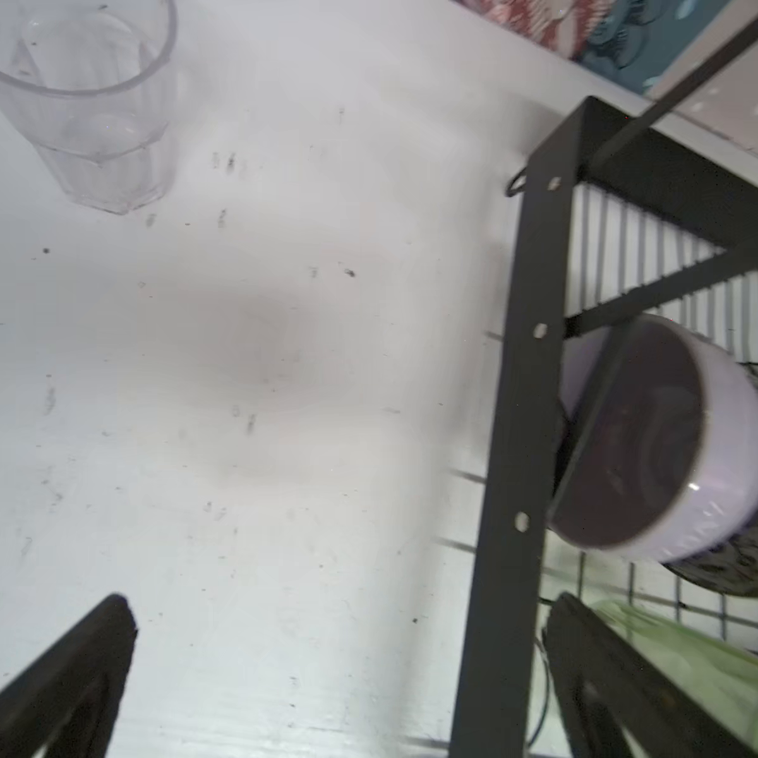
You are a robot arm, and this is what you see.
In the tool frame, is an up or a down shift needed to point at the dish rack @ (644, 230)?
up
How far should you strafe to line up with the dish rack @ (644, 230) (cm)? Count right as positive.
+25.0
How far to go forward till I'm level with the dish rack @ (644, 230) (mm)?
286
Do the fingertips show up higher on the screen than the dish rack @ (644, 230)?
no
